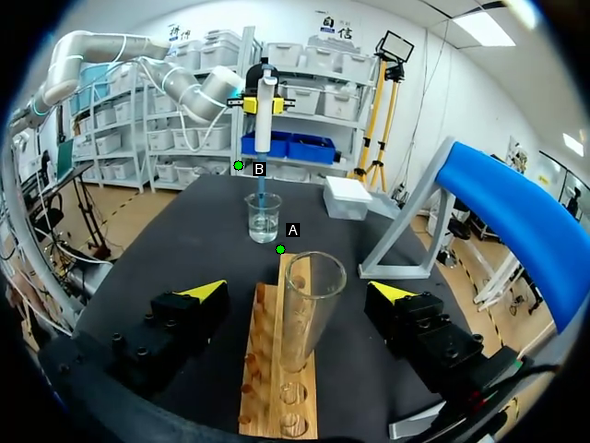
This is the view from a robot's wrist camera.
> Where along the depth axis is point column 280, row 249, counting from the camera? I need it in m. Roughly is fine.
Approximately 0.37 metres
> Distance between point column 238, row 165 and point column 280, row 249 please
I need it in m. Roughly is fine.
Approximately 1.61 metres
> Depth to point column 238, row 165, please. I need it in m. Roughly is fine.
Approximately 1.78 metres
